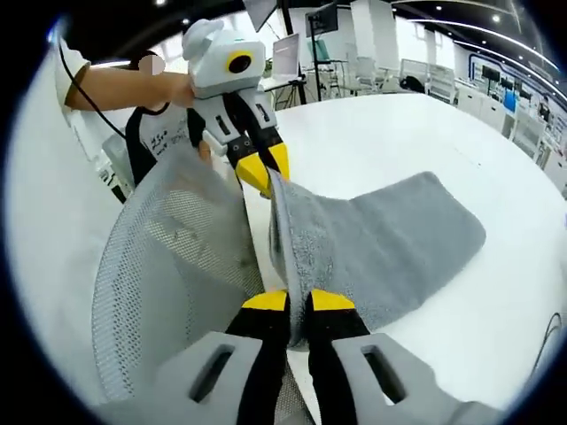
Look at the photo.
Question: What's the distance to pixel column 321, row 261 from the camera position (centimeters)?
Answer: 13.5 cm.

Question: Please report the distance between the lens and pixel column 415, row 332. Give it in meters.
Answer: 0.148 m.

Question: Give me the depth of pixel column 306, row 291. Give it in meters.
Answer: 0.112 m.

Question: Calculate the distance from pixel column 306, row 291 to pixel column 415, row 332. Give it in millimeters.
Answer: 169 mm.

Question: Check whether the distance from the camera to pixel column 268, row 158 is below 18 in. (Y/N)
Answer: Y.

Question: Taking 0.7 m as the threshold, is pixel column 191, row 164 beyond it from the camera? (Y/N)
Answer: N.

